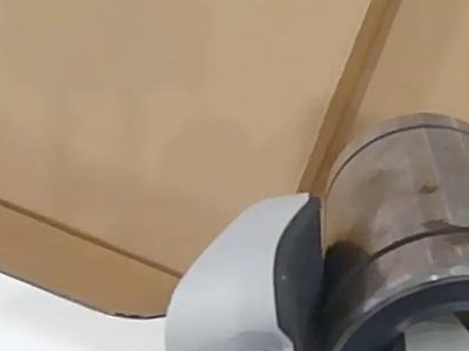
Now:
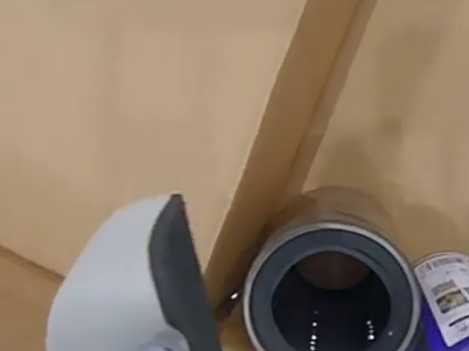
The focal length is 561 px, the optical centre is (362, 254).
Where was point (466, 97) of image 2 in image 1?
hidden
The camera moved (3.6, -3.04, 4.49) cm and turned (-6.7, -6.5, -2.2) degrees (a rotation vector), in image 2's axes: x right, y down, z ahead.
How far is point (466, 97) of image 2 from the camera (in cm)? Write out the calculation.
Match in image 1: hidden, so can't triangulate
Depth by eye ~ 21.6 cm
